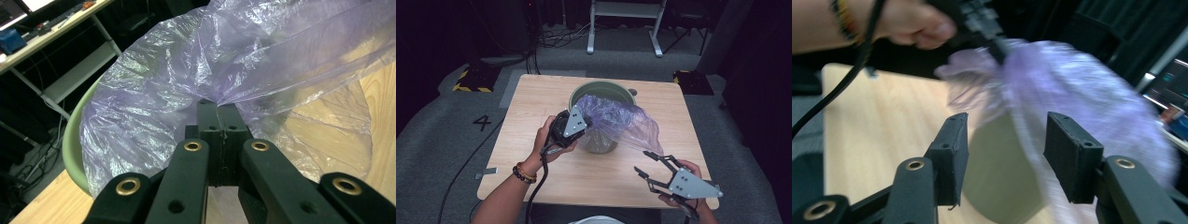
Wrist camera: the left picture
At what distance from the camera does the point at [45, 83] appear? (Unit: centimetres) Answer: 173.8 centimetres.
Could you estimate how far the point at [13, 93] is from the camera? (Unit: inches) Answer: 63.5 inches.
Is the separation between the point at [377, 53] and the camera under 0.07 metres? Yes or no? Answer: No.
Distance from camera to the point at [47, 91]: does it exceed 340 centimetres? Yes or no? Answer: No.
